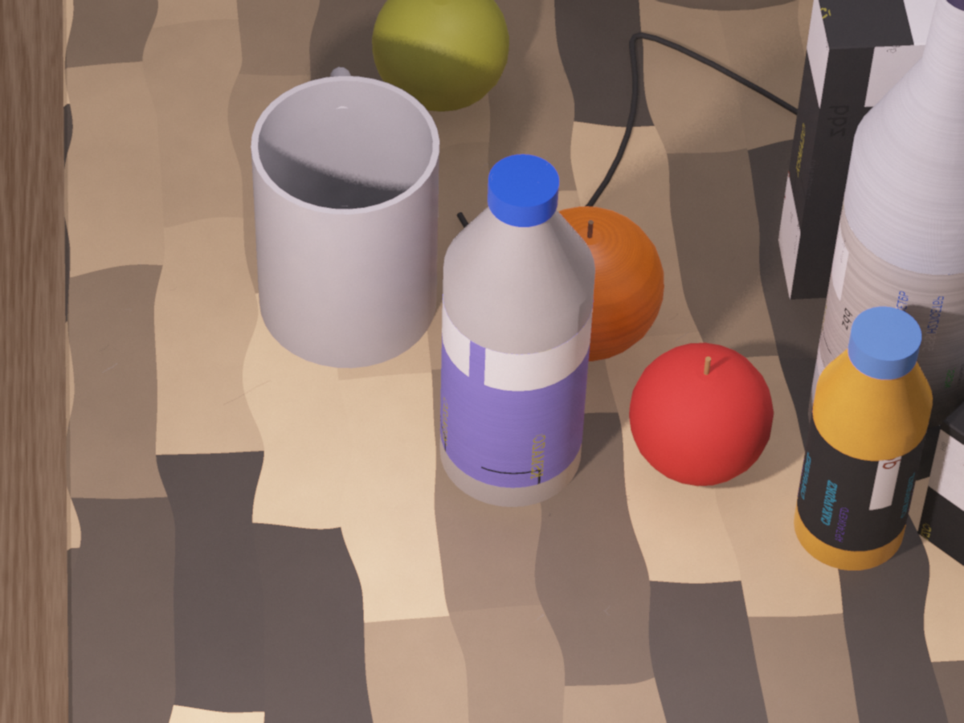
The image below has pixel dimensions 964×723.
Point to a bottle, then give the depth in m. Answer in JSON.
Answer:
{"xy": [516, 341], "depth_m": 1.342}

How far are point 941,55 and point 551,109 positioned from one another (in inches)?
14.20

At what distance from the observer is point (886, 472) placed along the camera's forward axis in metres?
1.36

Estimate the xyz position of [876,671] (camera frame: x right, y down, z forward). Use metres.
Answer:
(0.176, 0.138, 1.384)

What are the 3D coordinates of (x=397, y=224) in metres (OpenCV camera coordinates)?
(-0.039, -0.062, 1.416)

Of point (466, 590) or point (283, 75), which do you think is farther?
point (283, 75)

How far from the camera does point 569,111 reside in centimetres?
159.5

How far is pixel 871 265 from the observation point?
1.35 m

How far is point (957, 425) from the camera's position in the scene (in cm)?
136.3

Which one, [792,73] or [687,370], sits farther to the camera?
[792,73]

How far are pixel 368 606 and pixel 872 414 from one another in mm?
245

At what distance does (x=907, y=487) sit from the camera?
4.534 ft

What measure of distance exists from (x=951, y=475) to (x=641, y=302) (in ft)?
0.56

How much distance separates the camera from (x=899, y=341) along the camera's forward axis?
132.3 centimetres

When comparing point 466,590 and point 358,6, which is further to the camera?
point 358,6

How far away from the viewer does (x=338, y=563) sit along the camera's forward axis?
141.4 cm

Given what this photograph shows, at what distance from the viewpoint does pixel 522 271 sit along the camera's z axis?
1.32 metres

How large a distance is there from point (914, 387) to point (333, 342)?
0.29 meters
